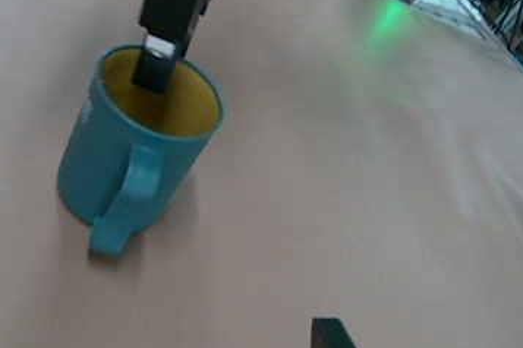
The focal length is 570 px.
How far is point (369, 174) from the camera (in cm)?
52.6
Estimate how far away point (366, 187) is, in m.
0.508
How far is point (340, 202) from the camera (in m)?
0.479
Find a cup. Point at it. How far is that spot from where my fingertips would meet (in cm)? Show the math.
Where the fingertips would meet: at (144, 328), depth ≈ 16.4 cm
Cup: at (138, 138), depth ≈ 29.8 cm
Forward = object depth - fingertip depth = 29.8 - 16.4 = 13.4 cm
Right of the fingertips ≈ -1.2 cm
Down from the fingertips ≈ -5.0 cm
Total distance = √(forward² + right² + down²) = √(13.4² + (-1.2)² + (-5.0)²) = 14.4 cm
